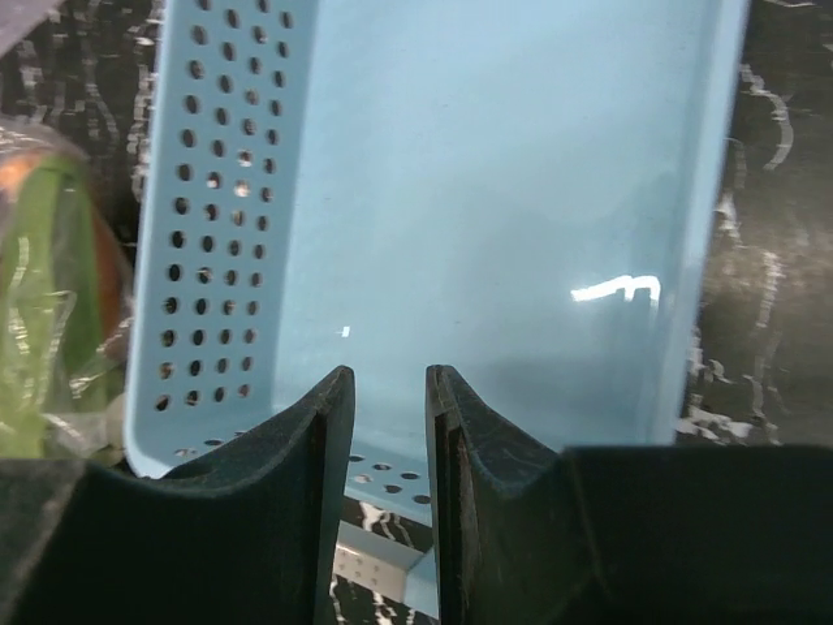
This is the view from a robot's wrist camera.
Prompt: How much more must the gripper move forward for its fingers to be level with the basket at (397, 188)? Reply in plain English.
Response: Along where the gripper points, the separation between its tips and the basket at (397, 188) is 13 cm.

